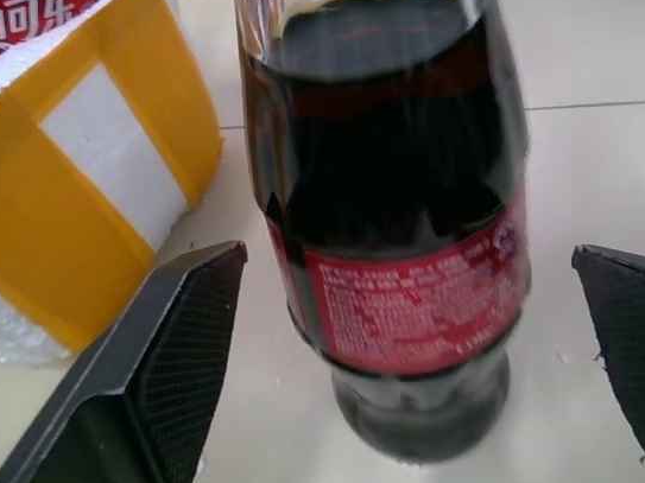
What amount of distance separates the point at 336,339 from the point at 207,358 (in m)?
0.03

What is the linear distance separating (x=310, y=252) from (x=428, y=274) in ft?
0.07

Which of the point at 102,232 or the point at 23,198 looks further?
the point at 102,232

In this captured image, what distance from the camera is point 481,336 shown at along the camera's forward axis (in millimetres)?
92

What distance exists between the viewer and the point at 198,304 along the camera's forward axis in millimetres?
76

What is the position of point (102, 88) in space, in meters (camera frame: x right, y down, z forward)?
(-0.085, -0.059, 0.181)

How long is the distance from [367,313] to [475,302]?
0.02 meters

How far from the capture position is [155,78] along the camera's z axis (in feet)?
0.68

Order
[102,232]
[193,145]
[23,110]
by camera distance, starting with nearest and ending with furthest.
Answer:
[23,110] < [102,232] < [193,145]

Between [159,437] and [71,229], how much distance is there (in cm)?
13.9

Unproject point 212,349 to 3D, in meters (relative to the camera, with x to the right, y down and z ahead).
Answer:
(-0.019, 0.018, 0.081)

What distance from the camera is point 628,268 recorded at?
81mm

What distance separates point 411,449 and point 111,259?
0.458 ft

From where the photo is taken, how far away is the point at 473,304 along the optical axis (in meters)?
0.09

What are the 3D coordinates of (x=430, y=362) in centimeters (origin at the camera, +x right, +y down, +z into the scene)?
(2.1, 2.4, 9.2)

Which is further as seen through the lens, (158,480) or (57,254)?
(57,254)

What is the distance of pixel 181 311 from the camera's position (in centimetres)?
7.0

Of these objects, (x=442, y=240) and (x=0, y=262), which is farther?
(x=0, y=262)

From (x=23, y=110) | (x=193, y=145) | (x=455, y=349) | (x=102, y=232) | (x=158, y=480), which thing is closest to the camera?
(x=158, y=480)

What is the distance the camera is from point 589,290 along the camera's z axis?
0.308 feet

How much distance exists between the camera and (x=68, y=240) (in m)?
0.18

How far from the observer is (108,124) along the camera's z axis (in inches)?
7.33

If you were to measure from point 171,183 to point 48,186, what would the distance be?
2.58 inches
